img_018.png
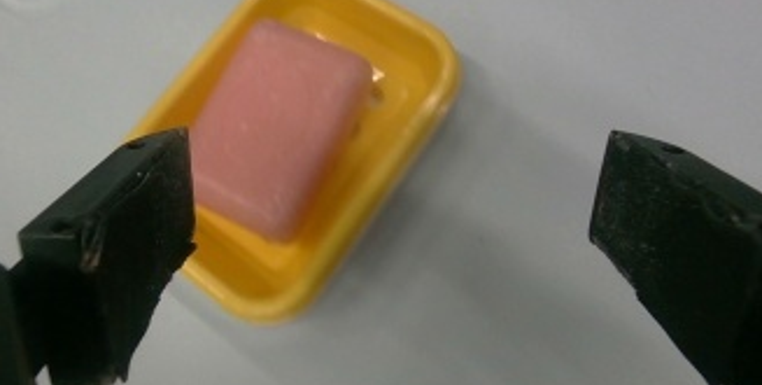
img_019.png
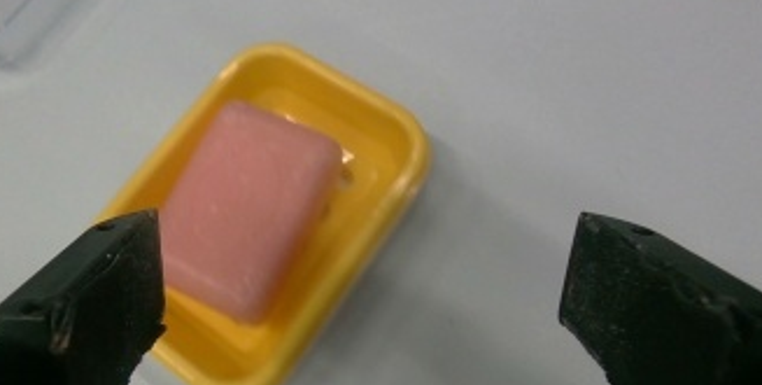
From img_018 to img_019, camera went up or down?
Up
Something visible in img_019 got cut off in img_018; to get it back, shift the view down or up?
Up
